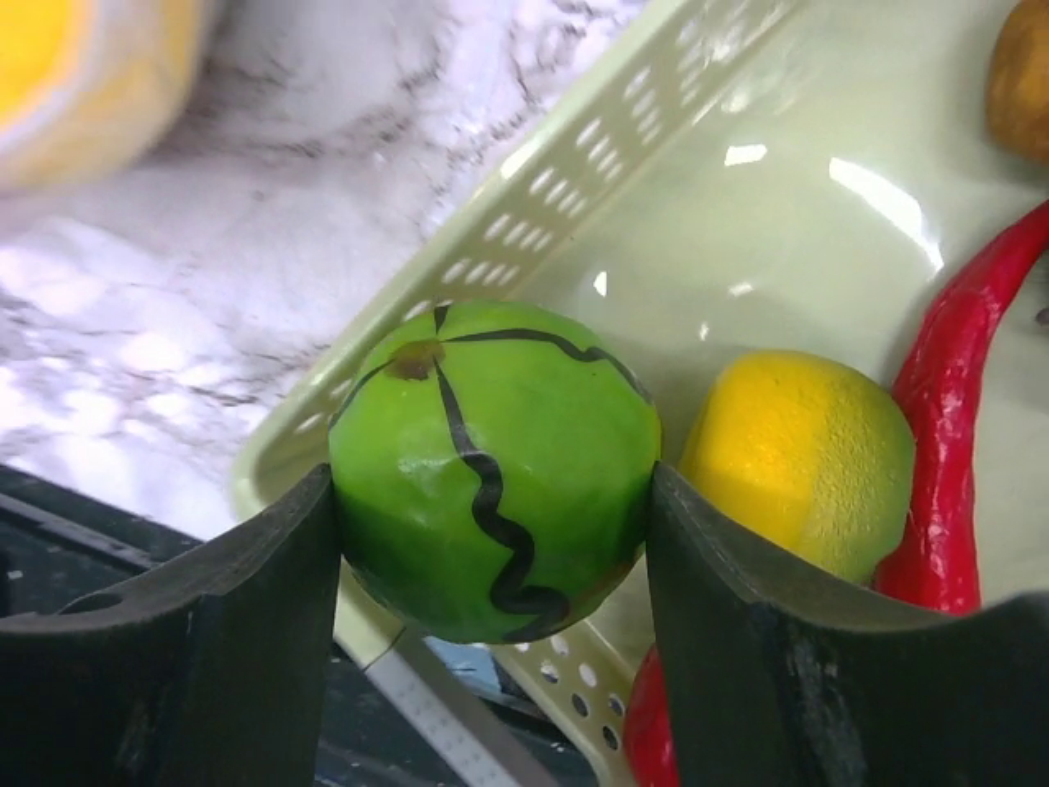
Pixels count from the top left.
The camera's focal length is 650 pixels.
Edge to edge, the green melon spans 0.063 metres.
